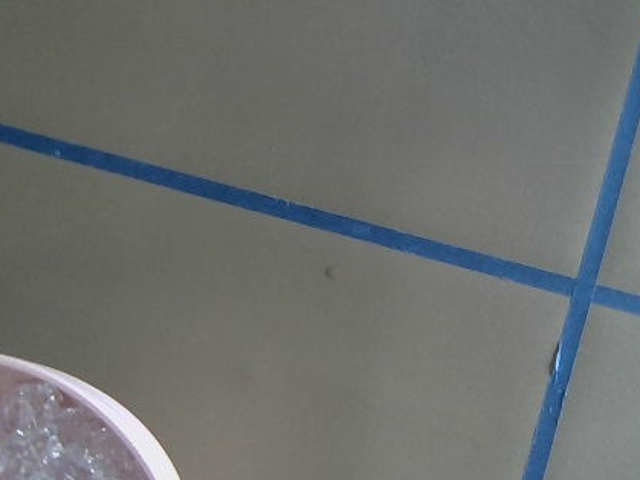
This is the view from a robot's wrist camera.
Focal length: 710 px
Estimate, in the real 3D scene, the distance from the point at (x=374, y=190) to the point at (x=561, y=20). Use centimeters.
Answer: 13.5 cm.
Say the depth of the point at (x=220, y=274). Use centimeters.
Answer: 38.0 cm.
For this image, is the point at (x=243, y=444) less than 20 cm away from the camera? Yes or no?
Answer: No.
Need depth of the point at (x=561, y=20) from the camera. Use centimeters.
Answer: 37.4 cm.
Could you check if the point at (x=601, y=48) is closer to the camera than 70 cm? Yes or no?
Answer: Yes.
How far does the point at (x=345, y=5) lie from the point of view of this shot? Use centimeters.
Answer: 38.8 cm.
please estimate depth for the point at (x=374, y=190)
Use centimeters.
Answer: 37.5 cm.
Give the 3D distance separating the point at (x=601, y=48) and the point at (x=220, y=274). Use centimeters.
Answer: 23.6 cm.
